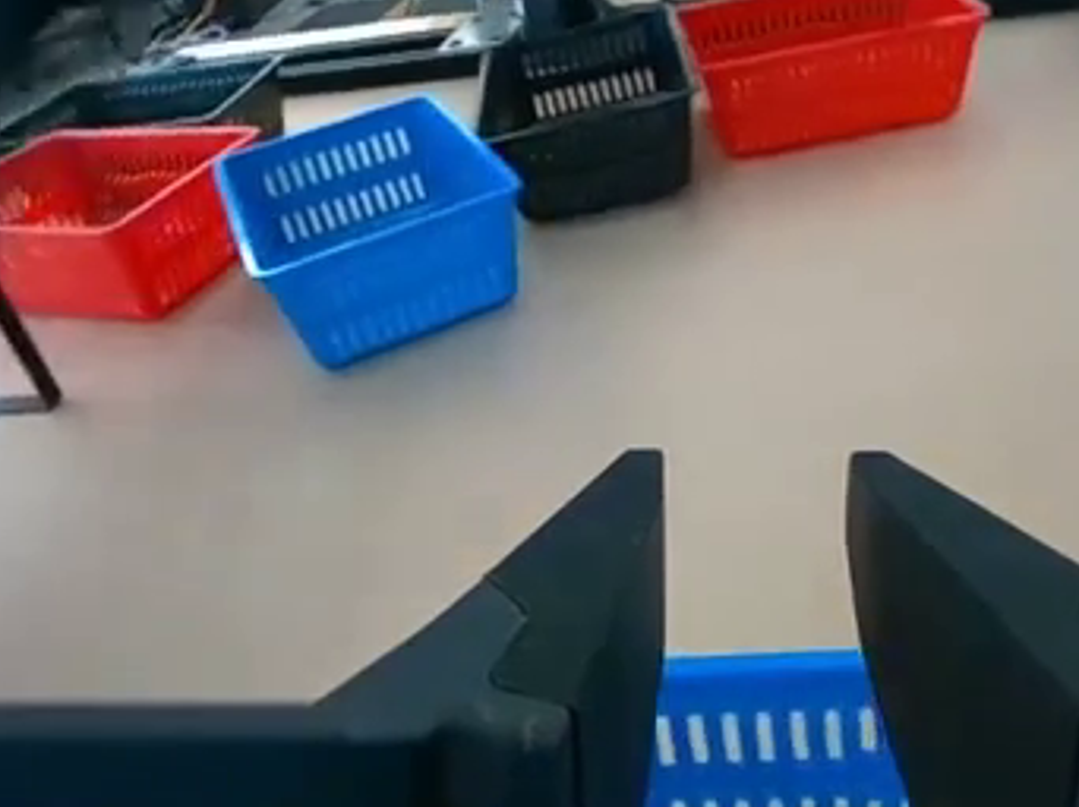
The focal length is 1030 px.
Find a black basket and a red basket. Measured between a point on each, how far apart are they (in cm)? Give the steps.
Black basket: at (588, 86), depth ~ 63.1 cm
Red basket: at (834, 55), depth ~ 52.1 cm
Difference in the image plane ~ 13.4 cm
Depth difference = 63.1 - 52.1 = 11.0 cm
Total distance = sqrt(difference in the image plane**2 + depth difference**2) = sqrt(13.4**2 + 11.0**2) = 17.3 cm
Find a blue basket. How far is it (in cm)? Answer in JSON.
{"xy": [373, 200], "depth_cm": 54.1}
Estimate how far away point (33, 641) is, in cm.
32.6
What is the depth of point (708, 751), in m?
0.213
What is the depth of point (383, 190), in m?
0.541
